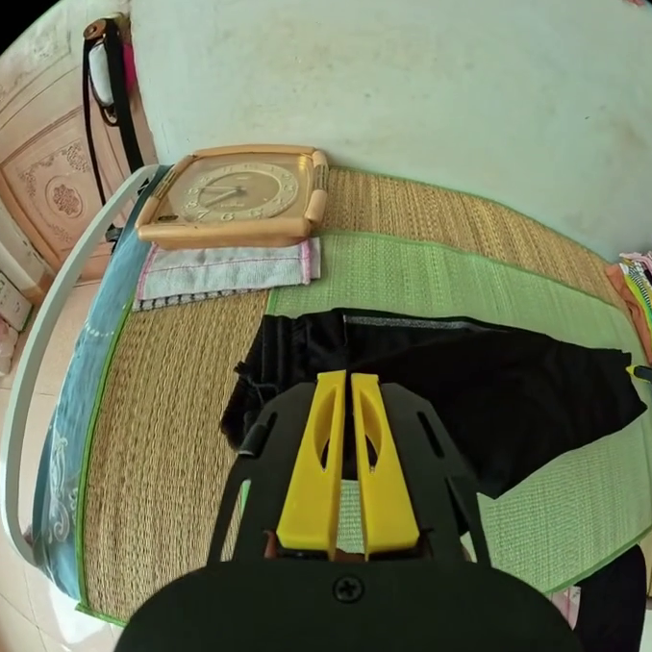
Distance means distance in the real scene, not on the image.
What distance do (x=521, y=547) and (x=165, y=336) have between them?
0.912 m

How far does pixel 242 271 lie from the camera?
0.606 meters

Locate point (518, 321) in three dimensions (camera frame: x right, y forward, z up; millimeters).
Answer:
(543, 647, 37)

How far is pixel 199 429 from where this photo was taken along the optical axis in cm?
45.1

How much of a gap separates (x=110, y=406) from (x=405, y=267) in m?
0.772

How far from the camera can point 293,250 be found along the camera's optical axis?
655 millimetres

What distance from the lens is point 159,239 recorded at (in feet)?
1.982

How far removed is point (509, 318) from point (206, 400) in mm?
780

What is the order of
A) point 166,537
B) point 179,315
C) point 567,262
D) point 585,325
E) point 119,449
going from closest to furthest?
point 166,537 < point 119,449 < point 179,315 < point 585,325 < point 567,262

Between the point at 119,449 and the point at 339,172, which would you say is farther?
the point at 339,172

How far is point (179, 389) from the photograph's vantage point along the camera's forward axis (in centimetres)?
48.8

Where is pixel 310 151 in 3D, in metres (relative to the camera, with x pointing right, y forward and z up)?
(-0.063, 0.835, 0.597)

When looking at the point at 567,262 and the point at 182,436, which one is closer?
the point at 182,436

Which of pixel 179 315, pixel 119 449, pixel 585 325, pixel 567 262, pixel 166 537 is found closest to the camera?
pixel 166 537

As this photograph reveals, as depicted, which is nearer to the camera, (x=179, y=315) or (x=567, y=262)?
(x=179, y=315)

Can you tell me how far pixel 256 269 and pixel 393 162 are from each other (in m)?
0.671

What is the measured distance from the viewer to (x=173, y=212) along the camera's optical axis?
67.6 cm

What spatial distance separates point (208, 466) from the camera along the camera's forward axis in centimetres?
41.6

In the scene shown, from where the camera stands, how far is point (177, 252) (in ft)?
2.113

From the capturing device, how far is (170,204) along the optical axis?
2.274 feet

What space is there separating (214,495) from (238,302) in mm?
405

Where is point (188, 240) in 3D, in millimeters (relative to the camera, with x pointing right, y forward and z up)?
(-339, 618, 221)

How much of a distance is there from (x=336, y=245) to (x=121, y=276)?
58.8 centimetres
